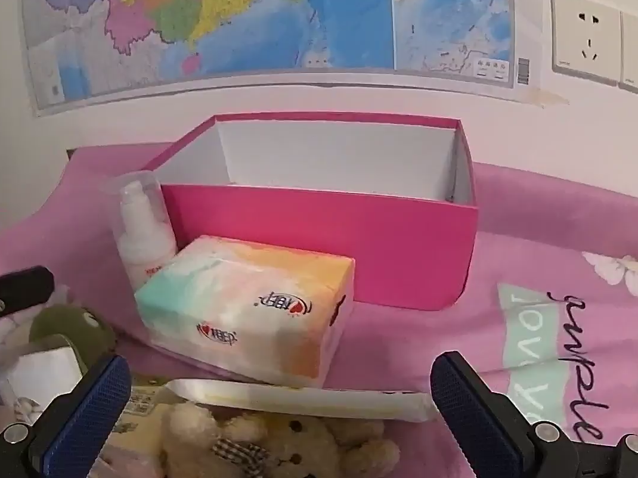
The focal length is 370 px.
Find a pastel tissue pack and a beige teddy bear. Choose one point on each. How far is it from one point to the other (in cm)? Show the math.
Pastel tissue pack: at (249, 307), depth ≈ 20.6 cm
Beige teddy bear: at (273, 456), depth ≈ 14.9 cm
Gap in the image plane ≈ 6.3 cm
Depth gap = 20.6 − 14.9 = 5.7 cm
Total distance = √(gap in the image plane² + depth gap²) = √(6.3² + 5.7²) = 8.5 cm
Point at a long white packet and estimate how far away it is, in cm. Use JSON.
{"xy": [303, 397], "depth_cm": 13.6}
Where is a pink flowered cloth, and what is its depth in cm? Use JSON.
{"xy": [577, 248], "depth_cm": 31.7}
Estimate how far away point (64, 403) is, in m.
0.072
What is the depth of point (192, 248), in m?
0.264
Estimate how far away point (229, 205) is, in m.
0.263
